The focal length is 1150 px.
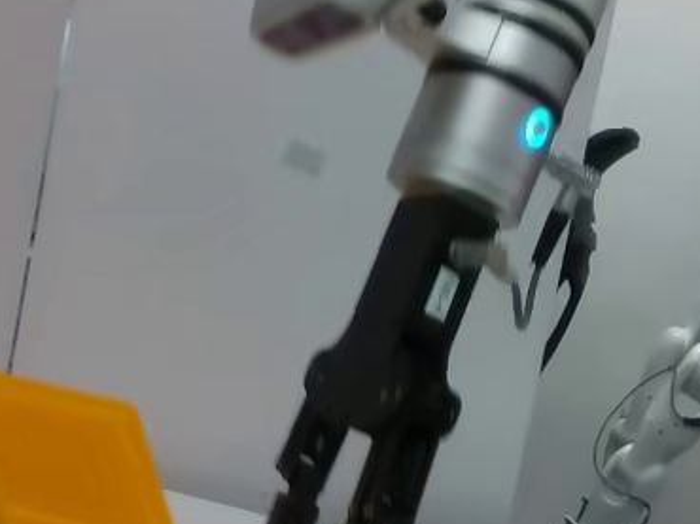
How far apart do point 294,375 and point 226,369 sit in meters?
0.05

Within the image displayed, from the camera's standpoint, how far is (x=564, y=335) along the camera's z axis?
8.385 ft

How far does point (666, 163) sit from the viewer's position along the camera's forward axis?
2.51 meters

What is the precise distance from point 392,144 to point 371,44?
0.07 m

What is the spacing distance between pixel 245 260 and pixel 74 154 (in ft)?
0.51

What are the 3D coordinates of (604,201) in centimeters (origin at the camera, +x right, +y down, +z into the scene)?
(55.1, -13.1, 253.4)

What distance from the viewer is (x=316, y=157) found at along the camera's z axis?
86.7 centimetres

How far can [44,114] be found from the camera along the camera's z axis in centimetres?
86.5

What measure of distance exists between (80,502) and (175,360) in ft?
1.11

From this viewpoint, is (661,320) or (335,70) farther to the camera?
(661,320)

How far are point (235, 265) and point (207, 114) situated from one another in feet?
0.38

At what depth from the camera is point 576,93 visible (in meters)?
0.85

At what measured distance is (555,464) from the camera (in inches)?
101.13

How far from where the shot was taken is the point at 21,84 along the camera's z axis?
2.777 ft

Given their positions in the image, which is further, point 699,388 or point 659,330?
point 659,330

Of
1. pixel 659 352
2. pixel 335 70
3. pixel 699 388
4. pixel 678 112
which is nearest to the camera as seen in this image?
pixel 335 70

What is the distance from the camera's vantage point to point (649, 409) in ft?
6.39

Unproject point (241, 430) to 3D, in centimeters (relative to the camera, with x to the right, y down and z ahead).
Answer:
(-8.3, 12.9, 87.8)

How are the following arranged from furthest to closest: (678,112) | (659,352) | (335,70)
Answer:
(678,112)
(659,352)
(335,70)

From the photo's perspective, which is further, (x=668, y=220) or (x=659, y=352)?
(x=668, y=220)

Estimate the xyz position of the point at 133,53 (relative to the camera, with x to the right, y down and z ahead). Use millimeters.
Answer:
(-164, -158, 874)

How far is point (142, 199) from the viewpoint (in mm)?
878

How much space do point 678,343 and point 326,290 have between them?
1344 millimetres
